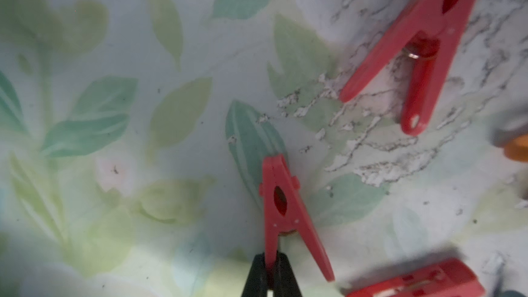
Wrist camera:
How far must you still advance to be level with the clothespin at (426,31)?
Around 10 millimetres to go.
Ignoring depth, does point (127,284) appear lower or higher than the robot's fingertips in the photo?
Point (127,284) is lower in the photo.
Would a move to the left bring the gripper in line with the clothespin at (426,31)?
no
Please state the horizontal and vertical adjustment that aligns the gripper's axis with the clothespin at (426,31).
Move 50 millimetres to the right and 88 millimetres up.
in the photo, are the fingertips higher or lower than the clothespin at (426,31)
The fingertips are lower in the photo.
